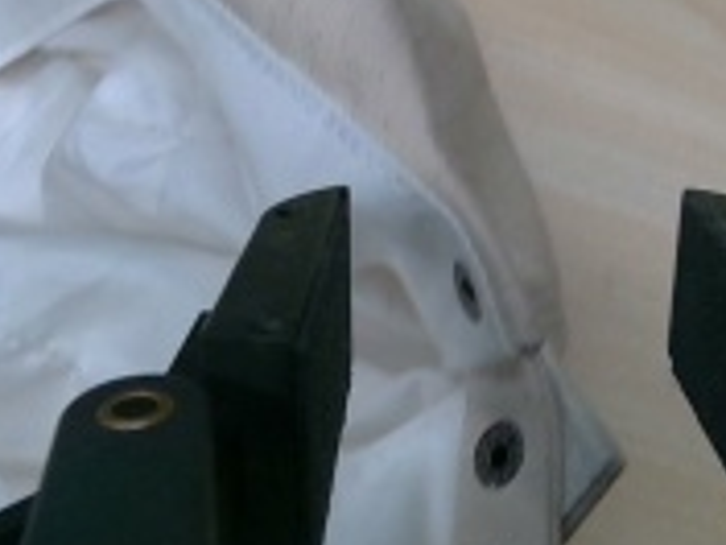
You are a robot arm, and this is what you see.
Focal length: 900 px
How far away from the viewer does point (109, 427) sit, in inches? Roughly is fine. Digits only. 3
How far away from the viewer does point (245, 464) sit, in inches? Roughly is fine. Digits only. 3
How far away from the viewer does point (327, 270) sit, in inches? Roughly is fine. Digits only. 3
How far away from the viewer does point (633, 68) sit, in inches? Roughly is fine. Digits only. 9
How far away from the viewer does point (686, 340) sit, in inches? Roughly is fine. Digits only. 4
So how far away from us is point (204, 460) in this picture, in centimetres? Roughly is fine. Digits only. 6
